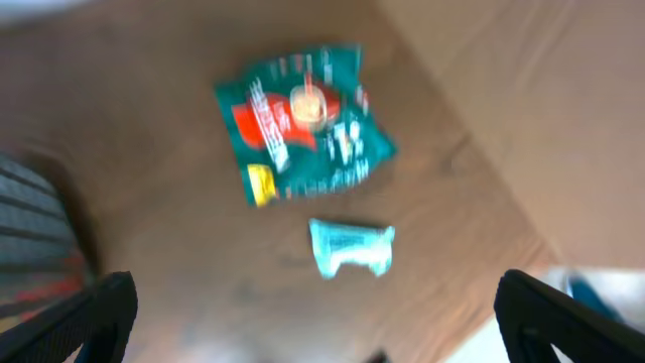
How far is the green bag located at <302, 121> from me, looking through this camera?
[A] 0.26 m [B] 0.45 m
[B]
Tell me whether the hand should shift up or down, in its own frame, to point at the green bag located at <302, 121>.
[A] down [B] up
[A]
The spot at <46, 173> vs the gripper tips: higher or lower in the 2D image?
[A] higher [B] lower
[A]
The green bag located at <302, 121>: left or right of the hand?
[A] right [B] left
[B]
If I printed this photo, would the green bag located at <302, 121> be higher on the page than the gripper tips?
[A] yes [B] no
[A]
